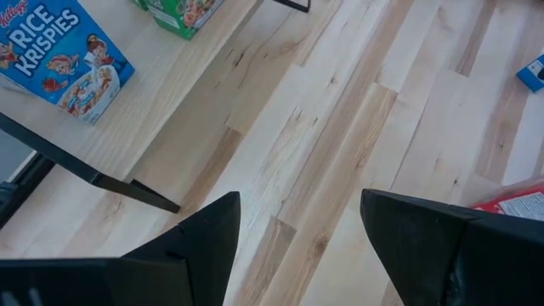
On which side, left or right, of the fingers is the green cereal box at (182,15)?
left
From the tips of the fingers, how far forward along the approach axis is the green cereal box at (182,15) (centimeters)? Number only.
19.1
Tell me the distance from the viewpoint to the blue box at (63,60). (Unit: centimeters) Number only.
20.3
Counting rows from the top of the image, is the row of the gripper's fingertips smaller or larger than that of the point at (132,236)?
smaller
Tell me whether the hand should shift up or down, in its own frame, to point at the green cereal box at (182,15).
up
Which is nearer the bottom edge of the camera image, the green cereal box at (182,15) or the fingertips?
the fingertips
